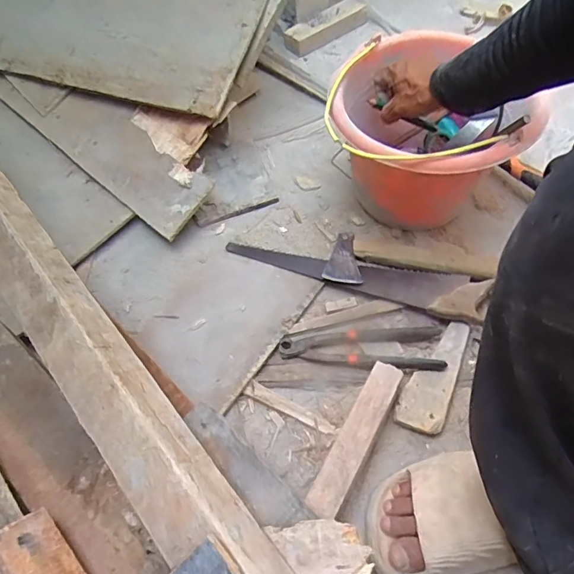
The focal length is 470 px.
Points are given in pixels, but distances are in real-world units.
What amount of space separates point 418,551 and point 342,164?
0.618 m

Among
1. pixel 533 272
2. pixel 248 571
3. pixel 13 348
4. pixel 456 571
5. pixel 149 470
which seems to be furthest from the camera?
pixel 13 348

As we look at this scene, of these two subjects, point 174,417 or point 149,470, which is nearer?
point 149,470

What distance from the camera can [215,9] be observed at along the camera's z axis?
774mm

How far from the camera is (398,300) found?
68.7 centimetres

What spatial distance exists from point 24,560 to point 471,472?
1.509 feet

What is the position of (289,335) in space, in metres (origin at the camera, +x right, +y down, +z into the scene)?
(0.003, 0.069, 0.676)

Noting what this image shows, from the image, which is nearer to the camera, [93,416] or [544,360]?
[544,360]

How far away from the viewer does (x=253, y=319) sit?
2.272 feet

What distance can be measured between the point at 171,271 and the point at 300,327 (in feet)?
0.773

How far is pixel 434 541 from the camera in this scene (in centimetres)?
49.0

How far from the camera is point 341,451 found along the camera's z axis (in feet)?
1.785

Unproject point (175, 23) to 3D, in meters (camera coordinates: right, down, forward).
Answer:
(-0.187, -0.442, 0.794)

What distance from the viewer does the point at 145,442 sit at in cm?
40.1

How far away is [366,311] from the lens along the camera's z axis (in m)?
0.688

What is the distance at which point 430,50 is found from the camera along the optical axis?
71.3 cm

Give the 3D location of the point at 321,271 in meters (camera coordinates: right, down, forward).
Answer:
(0.053, -0.024, 0.720)

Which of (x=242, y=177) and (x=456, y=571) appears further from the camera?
(x=242, y=177)

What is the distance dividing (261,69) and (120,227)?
438 millimetres

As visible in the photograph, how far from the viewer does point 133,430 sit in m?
0.405

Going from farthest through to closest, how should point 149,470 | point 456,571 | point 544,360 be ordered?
point 456,571 > point 149,470 > point 544,360

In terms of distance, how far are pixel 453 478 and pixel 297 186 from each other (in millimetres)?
518

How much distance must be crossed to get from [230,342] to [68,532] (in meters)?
0.289
